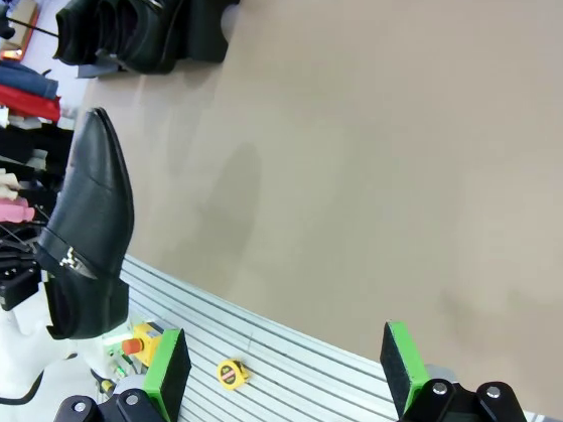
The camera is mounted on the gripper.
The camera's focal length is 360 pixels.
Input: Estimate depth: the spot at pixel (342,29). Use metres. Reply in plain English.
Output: In this image, the depth of the spot at pixel (342,29) is roughly 0.464 m.
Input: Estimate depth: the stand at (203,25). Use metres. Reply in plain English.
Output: In this image, the depth of the stand at (203,25) is roughly 0.526 m.
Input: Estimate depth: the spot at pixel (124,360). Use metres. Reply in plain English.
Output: In this image, the depth of the spot at pixel (124,360) is roughly 0.793 m.
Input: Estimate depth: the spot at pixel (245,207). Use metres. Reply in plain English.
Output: In this image, the depth of the spot at pixel (245,207) is roughly 0.524 m.
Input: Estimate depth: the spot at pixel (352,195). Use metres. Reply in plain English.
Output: In this image, the depth of the spot at pixel (352,195) is roughly 0.439 m.
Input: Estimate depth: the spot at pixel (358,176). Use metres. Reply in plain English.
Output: In this image, the depth of the spot at pixel (358,176) is roughly 0.437 m.
